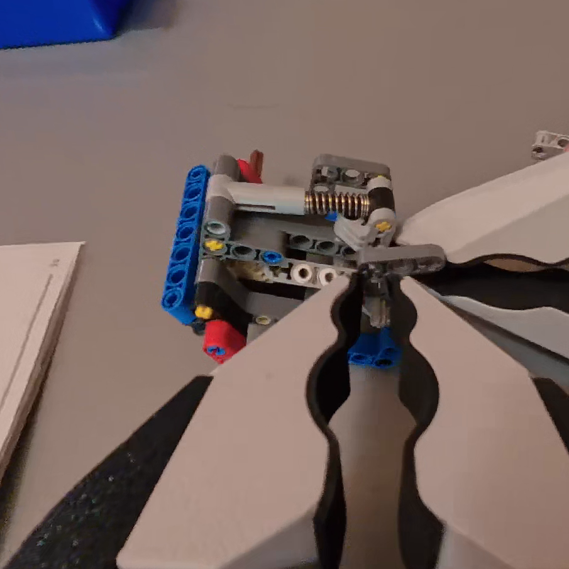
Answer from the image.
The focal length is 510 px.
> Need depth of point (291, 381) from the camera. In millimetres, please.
I'd estimate 95 mm.
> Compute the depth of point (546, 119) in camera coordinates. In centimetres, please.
Point (546, 119) sits about 20.6 cm away.
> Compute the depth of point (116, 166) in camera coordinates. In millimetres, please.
248 mm, roughly.
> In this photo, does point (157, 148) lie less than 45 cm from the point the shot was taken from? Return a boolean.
true
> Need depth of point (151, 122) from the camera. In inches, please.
It's about 10.1 in away.
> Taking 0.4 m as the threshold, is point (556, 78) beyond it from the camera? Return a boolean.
false
